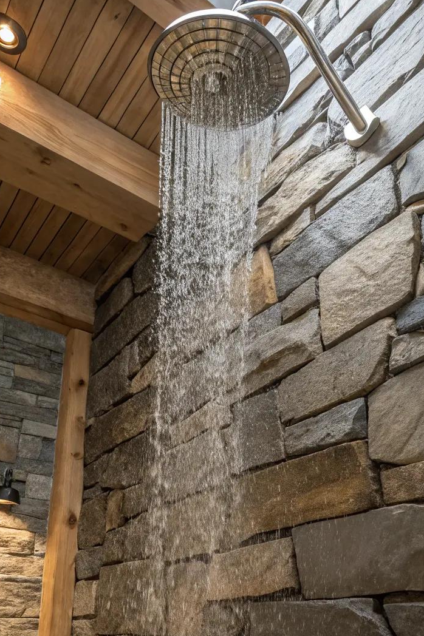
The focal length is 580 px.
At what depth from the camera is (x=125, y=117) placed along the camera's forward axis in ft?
7.02

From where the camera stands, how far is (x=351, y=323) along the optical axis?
1319 millimetres

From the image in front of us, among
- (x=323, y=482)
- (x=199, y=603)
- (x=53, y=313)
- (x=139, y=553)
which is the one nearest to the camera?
(x=323, y=482)

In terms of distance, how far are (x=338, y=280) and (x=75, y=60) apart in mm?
1183

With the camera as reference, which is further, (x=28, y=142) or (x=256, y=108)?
(x=28, y=142)

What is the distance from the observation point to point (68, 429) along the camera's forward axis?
8.10ft

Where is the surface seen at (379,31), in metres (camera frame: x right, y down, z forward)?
(0.43, -0.72, 1.54)

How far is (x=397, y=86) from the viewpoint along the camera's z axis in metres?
1.42

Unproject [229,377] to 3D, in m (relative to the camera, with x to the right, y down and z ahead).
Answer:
(0.05, 0.18, 1.70)

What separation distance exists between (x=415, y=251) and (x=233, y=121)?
0.71 meters

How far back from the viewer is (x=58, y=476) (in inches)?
94.3

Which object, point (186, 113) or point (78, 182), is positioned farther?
point (78, 182)

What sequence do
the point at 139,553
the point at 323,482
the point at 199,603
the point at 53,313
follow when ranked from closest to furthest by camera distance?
1. the point at 323,482
2. the point at 199,603
3. the point at 139,553
4. the point at 53,313

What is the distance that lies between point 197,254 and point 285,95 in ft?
2.03

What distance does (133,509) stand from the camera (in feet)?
6.48

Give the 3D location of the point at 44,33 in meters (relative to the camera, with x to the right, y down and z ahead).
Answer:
(-0.52, -0.87, 1.88)

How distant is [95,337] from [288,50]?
1.43 m

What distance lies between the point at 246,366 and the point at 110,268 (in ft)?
4.06

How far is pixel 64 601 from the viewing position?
7.07 ft

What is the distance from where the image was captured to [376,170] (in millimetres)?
1408

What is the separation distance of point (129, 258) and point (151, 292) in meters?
0.32

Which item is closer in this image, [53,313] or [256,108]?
[256,108]

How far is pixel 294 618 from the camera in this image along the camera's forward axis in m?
1.20
